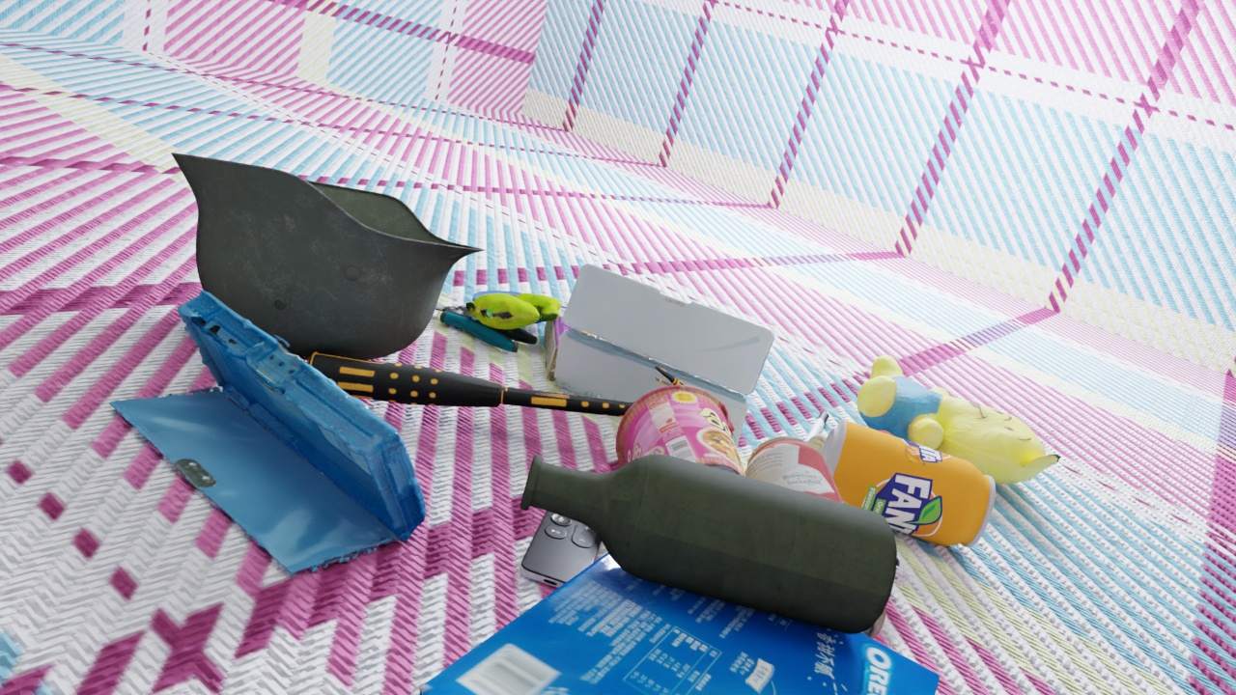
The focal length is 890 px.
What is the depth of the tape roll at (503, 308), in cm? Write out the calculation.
Opposite edges: (466, 306), (539, 313)
Physical span ≈ 8.7 cm
Span in the image = √((539 - 466)² + (313 - 306)²) = 73 px
Depth = focal length × physical span / span in the image = 890 × 8.7 / 73 = 106.1 cm
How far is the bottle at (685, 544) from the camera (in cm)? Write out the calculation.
Opposite edges: (526, 482), (894, 579)
Physical span ≈ 21.6 cm
Span in the image = √((894 - 526)² + (579 - 482)²) = 381 px
Depth = focal length × physical span / span in the image = 890 × 21.6 / 381 = 50.5 cm
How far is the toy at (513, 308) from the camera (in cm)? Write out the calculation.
Opposite edges: (465, 308), (560, 308)
Physical span ≈ 10.3 cm
Span in the image = 560 - 465 = 95 px
Depth = focal length × physical span / span in the image = 890 × 10.3 / 95 = 96.5 cm
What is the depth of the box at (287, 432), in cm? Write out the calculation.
Opposite edges: (178, 309), (419, 524)
Physical span ≈ 21.3 cm
Span in the image = √((419 - 178)² + (524 - 309)²) = 323 px
Depth = focal length × physical span / span in the image = 890 × 21.3 / 323 = 58.7 cm
